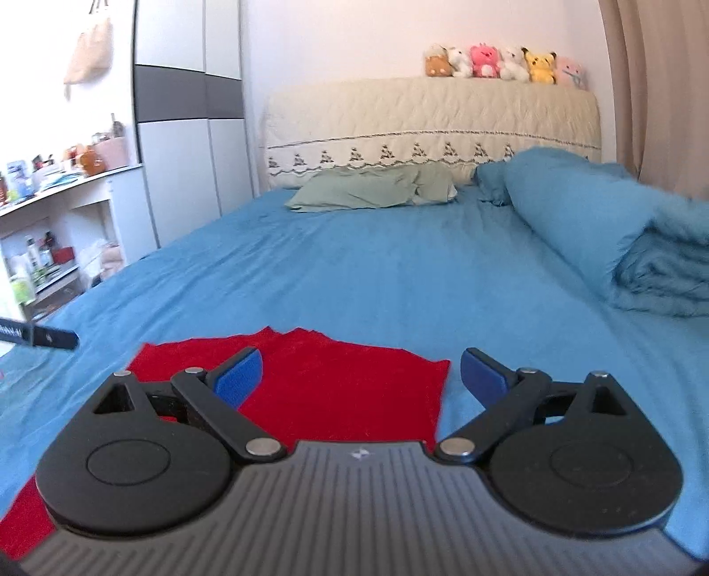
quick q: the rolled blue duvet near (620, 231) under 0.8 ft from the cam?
No.
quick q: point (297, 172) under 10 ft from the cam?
Yes.
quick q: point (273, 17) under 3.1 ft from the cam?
No.
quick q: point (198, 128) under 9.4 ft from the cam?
Yes.
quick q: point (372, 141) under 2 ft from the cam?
No.
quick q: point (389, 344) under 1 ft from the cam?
No.
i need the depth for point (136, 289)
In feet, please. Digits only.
2
